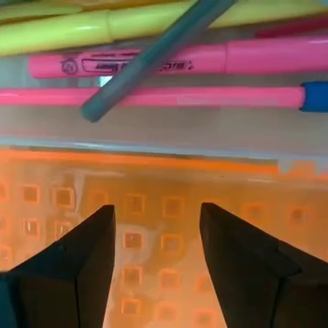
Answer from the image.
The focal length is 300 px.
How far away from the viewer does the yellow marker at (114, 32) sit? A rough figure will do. Depth: 0.10 meters.
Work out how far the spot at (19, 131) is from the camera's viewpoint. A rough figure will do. About 0.13 meters.
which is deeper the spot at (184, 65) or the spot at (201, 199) That's the spot at (201, 199).
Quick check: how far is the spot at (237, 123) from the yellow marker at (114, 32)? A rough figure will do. Around 0.06 meters.
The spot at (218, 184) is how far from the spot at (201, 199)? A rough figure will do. It's about 0.01 meters.
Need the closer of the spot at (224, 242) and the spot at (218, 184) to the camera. Going with the spot at (224, 242).
